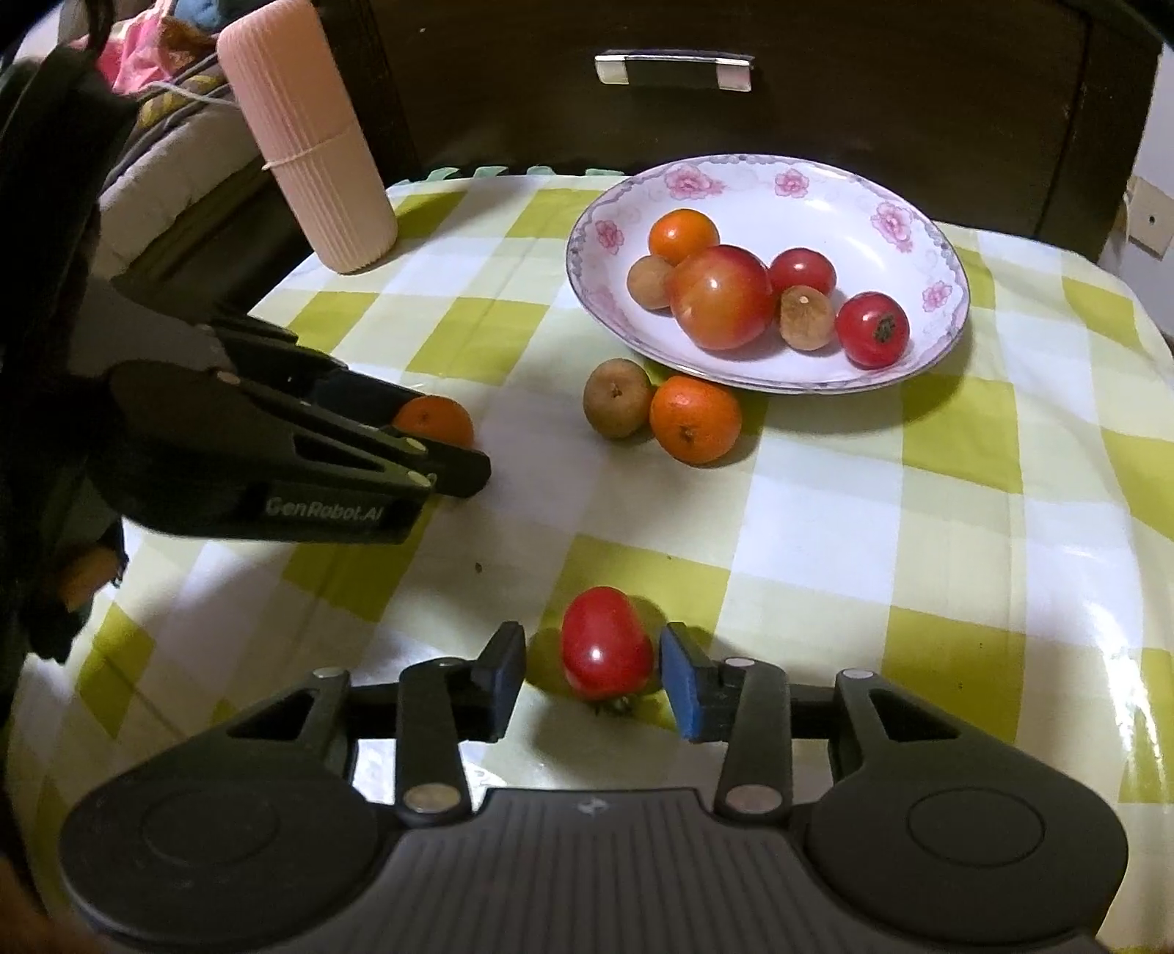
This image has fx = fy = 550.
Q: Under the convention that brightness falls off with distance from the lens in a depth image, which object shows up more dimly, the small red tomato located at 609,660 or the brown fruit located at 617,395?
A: the brown fruit
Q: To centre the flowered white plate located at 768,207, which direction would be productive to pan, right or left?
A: right
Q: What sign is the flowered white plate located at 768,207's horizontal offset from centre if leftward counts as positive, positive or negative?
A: negative
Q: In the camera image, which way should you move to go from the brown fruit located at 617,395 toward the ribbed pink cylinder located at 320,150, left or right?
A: left
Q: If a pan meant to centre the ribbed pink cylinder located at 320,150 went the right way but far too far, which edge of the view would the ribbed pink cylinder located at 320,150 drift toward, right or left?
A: right
